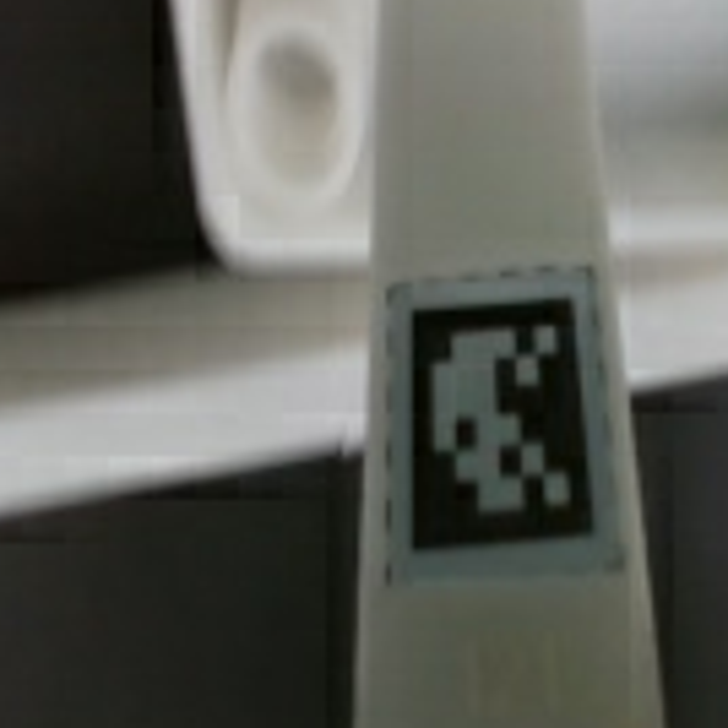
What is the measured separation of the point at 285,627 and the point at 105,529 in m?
0.068

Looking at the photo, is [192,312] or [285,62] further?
[192,312]

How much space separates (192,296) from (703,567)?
19.6 cm

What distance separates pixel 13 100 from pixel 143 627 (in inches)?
5.08

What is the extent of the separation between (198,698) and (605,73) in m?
0.215

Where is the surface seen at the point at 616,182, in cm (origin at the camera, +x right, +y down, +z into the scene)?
(7.2, -2.9, 23.9)

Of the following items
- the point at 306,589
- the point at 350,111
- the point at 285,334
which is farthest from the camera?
the point at 306,589

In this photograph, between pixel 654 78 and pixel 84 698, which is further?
pixel 84 698

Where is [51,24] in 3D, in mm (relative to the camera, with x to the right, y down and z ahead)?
(-83, -51, 246)

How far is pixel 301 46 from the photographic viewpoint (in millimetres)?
235

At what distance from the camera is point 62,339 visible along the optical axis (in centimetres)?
26.9

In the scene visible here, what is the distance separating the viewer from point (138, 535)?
1.048 feet

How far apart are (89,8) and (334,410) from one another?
88 mm

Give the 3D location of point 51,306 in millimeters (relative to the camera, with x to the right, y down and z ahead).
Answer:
(-94, -9, 276)

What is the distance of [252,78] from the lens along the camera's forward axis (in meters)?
0.231

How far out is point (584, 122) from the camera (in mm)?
110

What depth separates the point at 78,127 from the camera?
0.257 metres

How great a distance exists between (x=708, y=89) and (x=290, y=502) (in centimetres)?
16.1

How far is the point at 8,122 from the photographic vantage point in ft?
0.844

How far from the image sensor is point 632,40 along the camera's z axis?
235 mm

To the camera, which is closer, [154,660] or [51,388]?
[51,388]

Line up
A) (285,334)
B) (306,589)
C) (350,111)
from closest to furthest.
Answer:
(350,111), (285,334), (306,589)

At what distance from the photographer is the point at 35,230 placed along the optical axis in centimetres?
27.0
